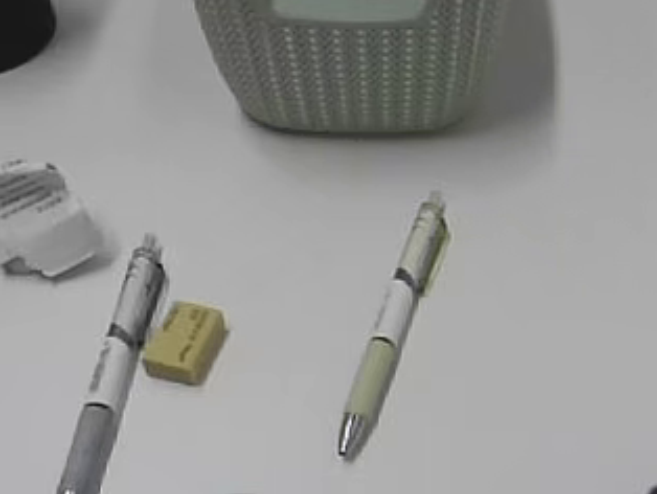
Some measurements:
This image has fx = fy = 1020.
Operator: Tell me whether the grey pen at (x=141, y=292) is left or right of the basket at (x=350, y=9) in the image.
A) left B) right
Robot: A) left
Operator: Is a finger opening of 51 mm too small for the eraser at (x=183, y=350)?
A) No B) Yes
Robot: A) No
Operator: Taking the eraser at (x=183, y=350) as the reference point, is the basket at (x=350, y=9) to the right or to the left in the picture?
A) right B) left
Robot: A) right
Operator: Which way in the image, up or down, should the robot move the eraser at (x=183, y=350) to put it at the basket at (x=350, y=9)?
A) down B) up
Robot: B) up
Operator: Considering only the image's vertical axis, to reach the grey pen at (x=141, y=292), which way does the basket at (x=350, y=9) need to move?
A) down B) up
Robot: A) down
